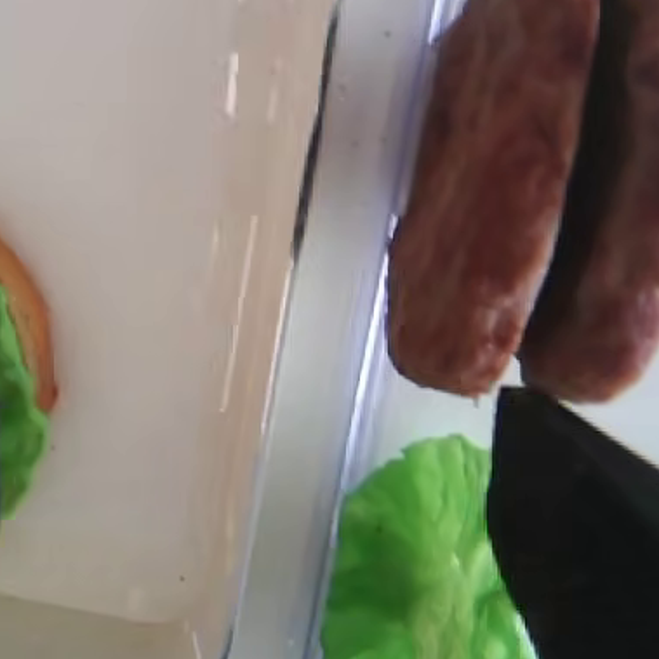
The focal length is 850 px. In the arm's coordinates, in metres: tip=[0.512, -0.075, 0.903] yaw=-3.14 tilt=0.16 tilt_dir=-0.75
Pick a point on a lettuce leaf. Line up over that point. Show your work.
Lettuce leaf: pixel (425, 637)
Going straight down, the gripper lands at: (286, 253)
Offset right in the picture ≈ 0.040 m
Offset up in the picture ≈ -0.095 m
Picture right, in the arm's axes = (cos(yaw), sin(yaw)) = (cos(-3.14), sin(-3.14)) = (-1.000, -0.002)
Picture up, in the arm's axes = (-sin(yaw), cos(yaw)) = (0.002, -1.000)
Move = offset right · picture right + offset up · picture up = 0.040 · (-1.000, -0.002) + (-0.095) · (0.002, -1.000) = (-0.040, 0.095) m
Goal = tip + move = (0.512, -0.075) + (-0.040, 0.095) = (0.472, 0.020) m
Distance to move = √((-0.040)² + 0.095²) = 0.103 m
Lined up already (within 0.02 m)? 0.103 ≥ 0.02, so no
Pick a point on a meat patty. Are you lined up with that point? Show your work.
Meat patty: pixel (479, 223)
Going straight down, the gripper lands at: (286, 253)
Offset right in the picture ≈ 0.035 m
Offset up in the picture ≈ 0.028 m
Picture right, in the arm's axes = (cos(yaw), sin(yaw)) = (cos(-3.14), sin(-3.14)) = (-1.000, -0.002)
Picture up, in the arm's axes = (-sin(yaw), cos(yaw)) = (0.002, -1.000)
Move = offset right · picture right + offset up · picture up = 0.035 · (-1.000, -0.002) + 0.028 · (0.002, -1.000) = (-0.035, -0.028) m
Goal = tip + move = (0.512, -0.075) + (-0.035, -0.028) = (0.477, -0.103) m
Distance to move = √((-0.035)² + (-0.028)²) = 0.045 m
Lined up (within 0.02 m)? 0.045 ≥ 0.02, so no
